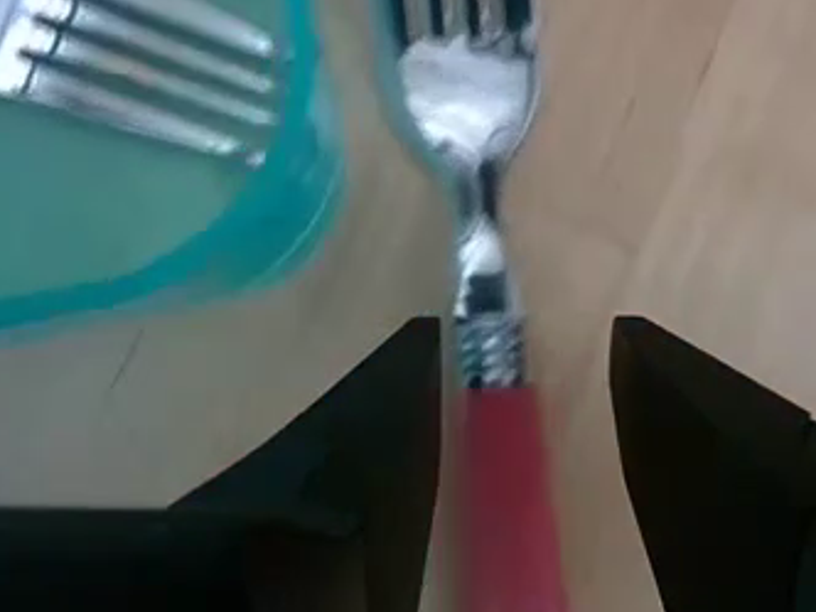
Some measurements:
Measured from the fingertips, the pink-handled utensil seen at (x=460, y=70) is 5 cm away.
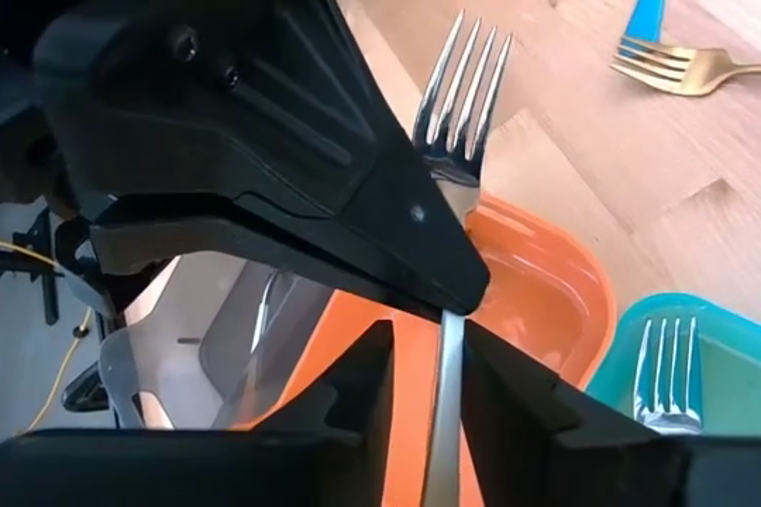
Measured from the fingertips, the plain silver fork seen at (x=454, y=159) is 4 cm away.
